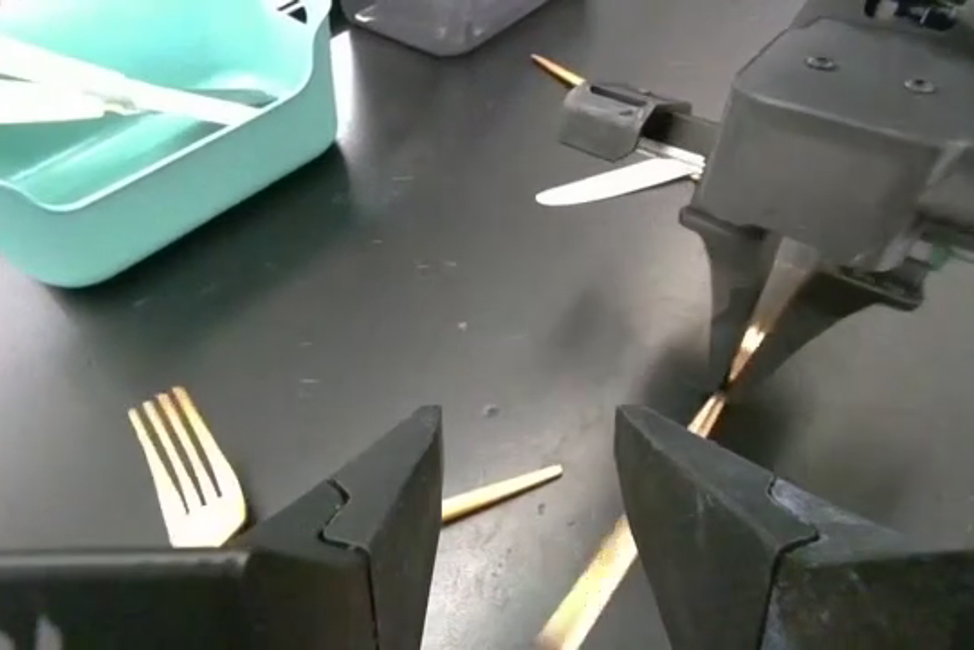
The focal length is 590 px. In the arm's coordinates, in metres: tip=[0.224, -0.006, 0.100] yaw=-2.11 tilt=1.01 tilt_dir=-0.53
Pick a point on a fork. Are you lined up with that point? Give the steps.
Fork: at (204, 511)
Where the gripper would land if lowered vertically: (517, 590)
Offset right in the picture ≈ -0.113 m
Offset up in the picture ≈ 0.027 m
Picture right, in the arm's axes = (cos(yaw), sin(yaw)) = (cos(-2.11), sin(-2.11)) = (-0.513, -0.858)
Picture up, in the arm's axes = (-sin(yaw), cos(yaw)) = (0.858, -0.513)
Move = offset right × picture right + offset up × picture up = -0.113 × (-0.513, -0.858) + 0.027 × (0.858, -0.513) = (0.081, 0.083) m
Goal = tip + move = (0.224, -0.006) + (0.081, 0.083) = (0.305, 0.077) m
Distance to move = √(0.081² + 0.083²) = 0.116 m
Lined up (within 0.02 m)? 0.116 ≥ 0.02, so no
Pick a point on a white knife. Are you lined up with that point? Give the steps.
White knife: at (653, 172)
Where the gripper would land if lowered vertically: (517, 590)
Offset right in the picture ≈ 0.085 m
Offset up in the picture ≈ 0.214 m
Picture right, in the arm's axes = (cos(yaw), sin(yaw)) = (cos(-2.11), sin(-2.11)) = (-0.513, -0.858)
Picture up, in the arm's axes = (-sin(yaw), cos(yaw)) = (0.858, -0.513)
Move = offset right × picture right + offset up × picture up = 0.085 × (-0.513, -0.858) + 0.214 × (0.858, -0.513) = (0.140, -0.183) m
Goal = tip + move = (0.224, -0.006) + (0.140, -0.183) = (0.364, -0.189) m
Distance to move = √(0.140² + (-0.183)²) = 0.230 m
Lined up (within 0.02 m)? 0.230 ≥ 0.02, so no
